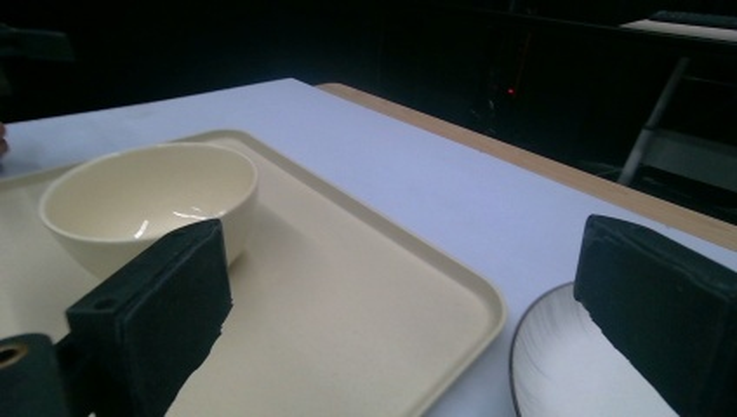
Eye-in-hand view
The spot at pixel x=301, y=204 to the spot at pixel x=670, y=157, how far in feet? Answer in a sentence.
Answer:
The estimated distance from the spot at pixel x=670, y=157 to the spot at pixel x=301, y=204 is 5.0 ft.
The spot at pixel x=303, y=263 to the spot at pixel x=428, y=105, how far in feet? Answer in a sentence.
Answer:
The estimated distance from the spot at pixel x=428, y=105 to the spot at pixel x=303, y=263 is 4.9 ft.
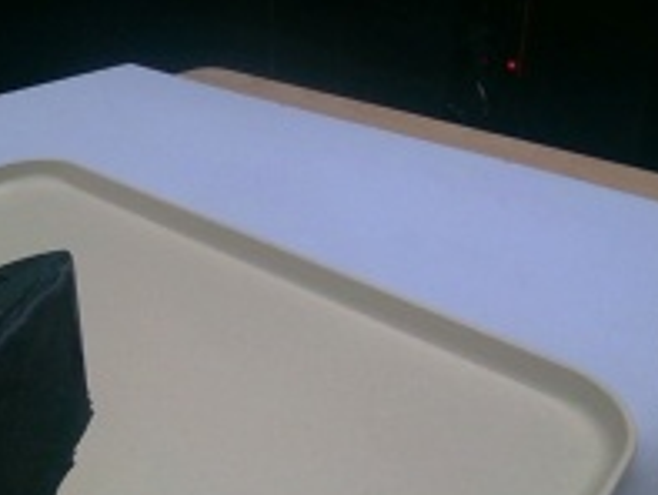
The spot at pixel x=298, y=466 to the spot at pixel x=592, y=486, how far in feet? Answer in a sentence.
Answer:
The estimated distance from the spot at pixel x=592, y=486 to the spot at pixel x=298, y=466 is 0.3 ft.
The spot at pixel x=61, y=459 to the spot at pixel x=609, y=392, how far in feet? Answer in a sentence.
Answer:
The estimated distance from the spot at pixel x=609, y=392 to the spot at pixel x=61, y=459 is 0.7 ft.
